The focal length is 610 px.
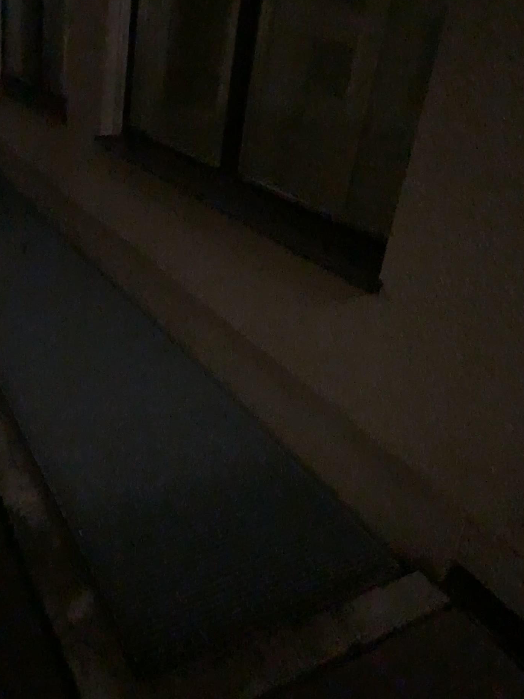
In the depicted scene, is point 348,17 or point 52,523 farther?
point 348,17

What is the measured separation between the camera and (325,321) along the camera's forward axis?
2245mm

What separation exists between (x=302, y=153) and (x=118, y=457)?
5.79 ft

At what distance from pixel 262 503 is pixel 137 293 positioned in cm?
184

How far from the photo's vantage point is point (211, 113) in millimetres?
3825

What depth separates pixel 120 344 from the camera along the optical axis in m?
3.07

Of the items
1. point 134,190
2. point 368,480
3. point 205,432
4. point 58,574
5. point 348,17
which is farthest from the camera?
point 134,190

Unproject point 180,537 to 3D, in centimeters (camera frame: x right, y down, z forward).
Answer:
(-26, 60, 194)

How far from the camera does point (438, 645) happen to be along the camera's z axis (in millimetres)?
1715

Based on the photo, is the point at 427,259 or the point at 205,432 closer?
the point at 427,259

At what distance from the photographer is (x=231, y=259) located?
2.73 m

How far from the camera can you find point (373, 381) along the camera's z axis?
2.08 metres

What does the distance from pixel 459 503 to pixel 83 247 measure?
3.26m

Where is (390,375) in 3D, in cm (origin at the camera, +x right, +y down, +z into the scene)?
(43, 9, 201)

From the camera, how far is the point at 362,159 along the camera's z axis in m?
2.76

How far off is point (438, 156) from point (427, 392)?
704 mm

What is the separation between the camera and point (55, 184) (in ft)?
15.6

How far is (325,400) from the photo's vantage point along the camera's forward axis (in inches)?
90.3

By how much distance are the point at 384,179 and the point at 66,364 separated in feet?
5.49

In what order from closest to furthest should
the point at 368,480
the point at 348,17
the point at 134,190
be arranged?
the point at 368,480 → the point at 348,17 → the point at 134,190

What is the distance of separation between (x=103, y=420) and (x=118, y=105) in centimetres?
227

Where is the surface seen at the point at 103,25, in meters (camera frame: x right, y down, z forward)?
(-0.98, -2.01, 3.73)

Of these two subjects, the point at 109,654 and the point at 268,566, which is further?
the point at 268,566
